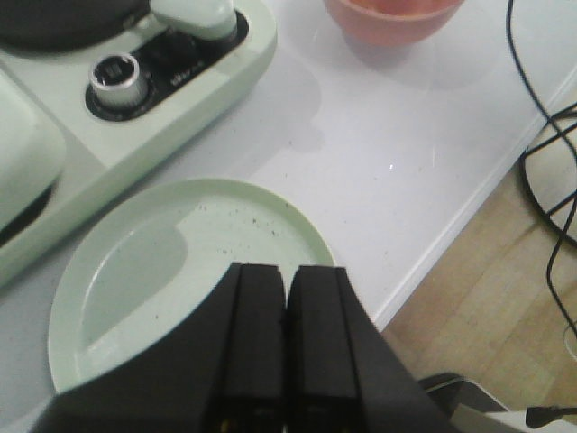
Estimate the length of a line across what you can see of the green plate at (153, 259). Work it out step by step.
Real span ≈ 16.9 cm
Edge pixels: (51, 316), (290, 204)
Span in the image = sqrt((290 - 51)^2 + (316 - 204)^2) = 264 px
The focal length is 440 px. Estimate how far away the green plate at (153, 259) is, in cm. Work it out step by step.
Distance from the camera = focal length * real span / span in the image = 440 * 16.9 / 264 = 28.2 cm
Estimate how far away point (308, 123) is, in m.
0.377
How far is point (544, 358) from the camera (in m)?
1.049
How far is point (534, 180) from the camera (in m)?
1.263
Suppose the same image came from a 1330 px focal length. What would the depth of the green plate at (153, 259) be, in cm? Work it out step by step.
Distance from the camera = focal length * real span / span in the image = 1330 * 16.9 / 264 = 85.1 cm
